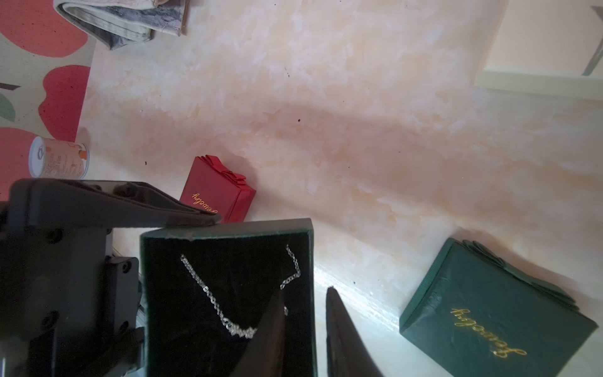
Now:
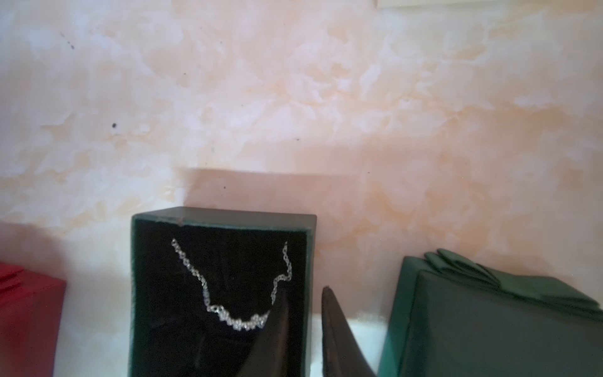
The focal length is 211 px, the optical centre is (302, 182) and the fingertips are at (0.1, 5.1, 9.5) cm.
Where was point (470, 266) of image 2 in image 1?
[490, 253]
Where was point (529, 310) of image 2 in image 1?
[521, 287]
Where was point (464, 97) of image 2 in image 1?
[522, 153]
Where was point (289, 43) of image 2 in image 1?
[409, 95]
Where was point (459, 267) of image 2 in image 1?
[481, 250]
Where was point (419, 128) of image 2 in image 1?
[482, 165]
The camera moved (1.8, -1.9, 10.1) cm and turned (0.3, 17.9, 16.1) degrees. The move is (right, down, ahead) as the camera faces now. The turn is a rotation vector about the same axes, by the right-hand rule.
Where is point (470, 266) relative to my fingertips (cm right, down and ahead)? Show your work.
Same point in image 1: (490, 253)
Lens distortion: small
Corrected for the turn = (490, 253) rotated by (-0.3, -17.9, -16.1) degrees = (405, 204)
Disparity in x = 405 - 470 = -65 px
Pixels from centre = 405 - 302 = 103 px
Depth = (focal length × move right - pixels from centre × move ahead) / disparity = (211 × 1.8 - 103 × 10.1) / (-65) = (379.8 - 1040.3) / (-65) = -660.5 / (-65) = 10.2 cm
Right of the camera ≈ 8.1 cm
Down from the camera ≈ 3.8 cm
From the fingertips = (right, down, depth) - fingertips = (8.1, 3.8, 10.2) - (0.1, 5.1, 9.5) = (8.0, -1.3, 0.7) cm
Would closing now pinch that exact spot? no
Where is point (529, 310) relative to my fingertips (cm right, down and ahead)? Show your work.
Same point in image 1: (521, 287)
Lens distortion: small
Corrected for the turn = (521, 287) rotated by (-0.3, -17.9, -16.1) degrees = (430, 222)
Disparity in x = 430 - 529 = -99 px
Pixels from centre = 430 - 302 = 128 px
Depth = (focal length × move right - pixels from centre × move ahead) / disparity = (211 × 1.8 - 128 × 10.1) / (-99) = (379.8 - 1292.8) / (-99) = -913 / (-99) = 9.2 cm
Right of the camera ≈ 9.9 cm
Down from the camera ≈ 5.2 cm
From the fingertips = (right, down, depth) - fingertips = (9.9, 5.2, 9.2) - (0.1, 5.1, 9.5) = (9.8, 0.1, -0.3) cm
Would closing now pinch that exact spot? no
